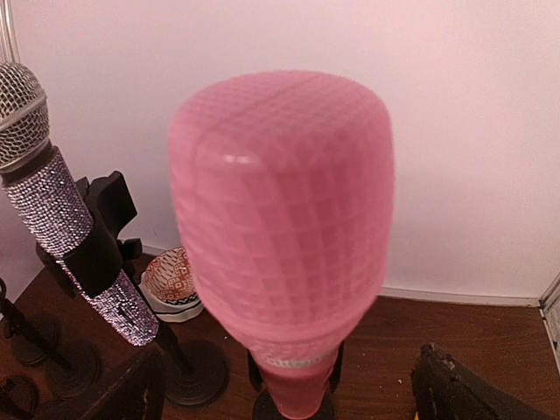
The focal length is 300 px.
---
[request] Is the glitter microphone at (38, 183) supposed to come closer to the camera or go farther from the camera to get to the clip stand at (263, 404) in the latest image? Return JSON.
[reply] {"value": "farther"}
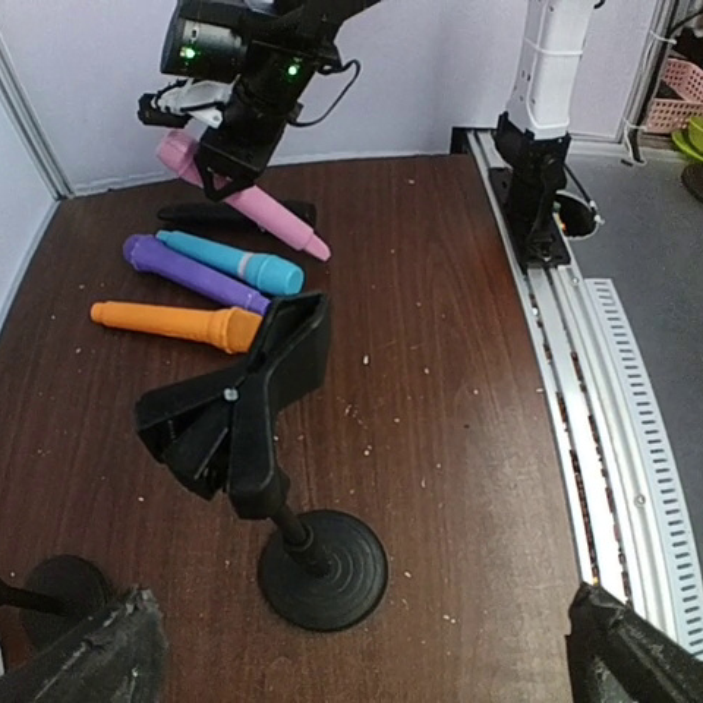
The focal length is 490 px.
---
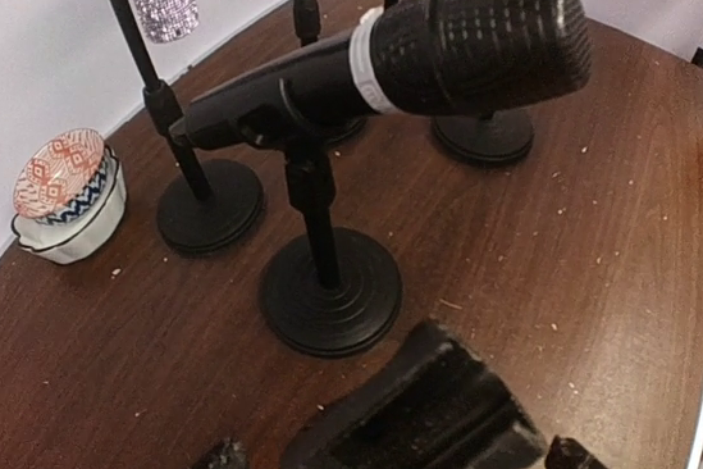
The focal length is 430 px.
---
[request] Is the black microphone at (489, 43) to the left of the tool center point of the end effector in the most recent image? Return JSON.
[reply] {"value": false}
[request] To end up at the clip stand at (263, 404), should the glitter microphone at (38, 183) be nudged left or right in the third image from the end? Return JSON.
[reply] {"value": "right"}
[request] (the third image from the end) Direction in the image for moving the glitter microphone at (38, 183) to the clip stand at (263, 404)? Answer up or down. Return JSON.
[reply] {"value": "down"}
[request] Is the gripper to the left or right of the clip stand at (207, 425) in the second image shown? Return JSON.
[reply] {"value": "right"}
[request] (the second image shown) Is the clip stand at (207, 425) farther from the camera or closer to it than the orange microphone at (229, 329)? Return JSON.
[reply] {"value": "closer"}
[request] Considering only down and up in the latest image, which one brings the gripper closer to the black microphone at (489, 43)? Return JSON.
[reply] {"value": "up"}
